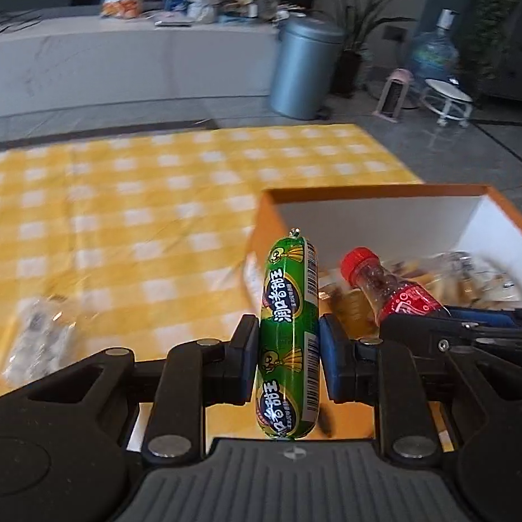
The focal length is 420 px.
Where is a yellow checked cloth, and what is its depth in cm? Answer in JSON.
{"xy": [68, 216], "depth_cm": 42.4}
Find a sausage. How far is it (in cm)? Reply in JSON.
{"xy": [289, 336], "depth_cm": 13.3}
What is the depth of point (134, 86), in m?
1.480
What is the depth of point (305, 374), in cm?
12.8
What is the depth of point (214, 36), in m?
1.508
